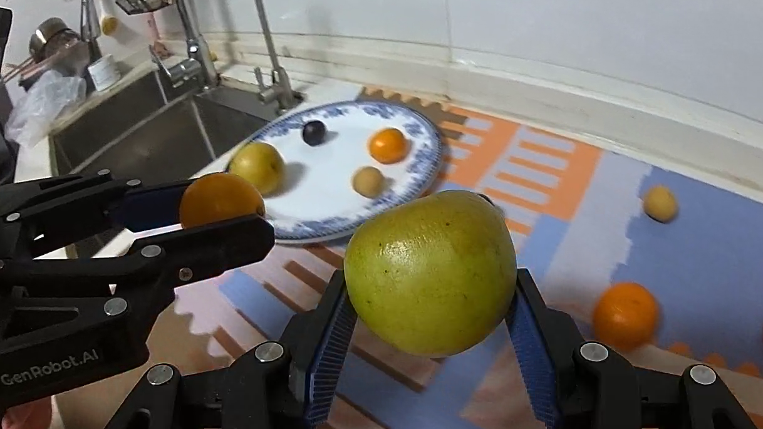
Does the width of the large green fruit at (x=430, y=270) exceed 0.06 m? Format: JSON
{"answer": false}
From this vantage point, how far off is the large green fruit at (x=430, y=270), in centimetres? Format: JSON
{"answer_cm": 9.0}
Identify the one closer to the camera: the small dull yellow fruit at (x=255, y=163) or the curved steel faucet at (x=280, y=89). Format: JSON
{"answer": "small dull yellow fruit"}
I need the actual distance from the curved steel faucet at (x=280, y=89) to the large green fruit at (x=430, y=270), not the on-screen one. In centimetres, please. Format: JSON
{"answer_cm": 47.6}
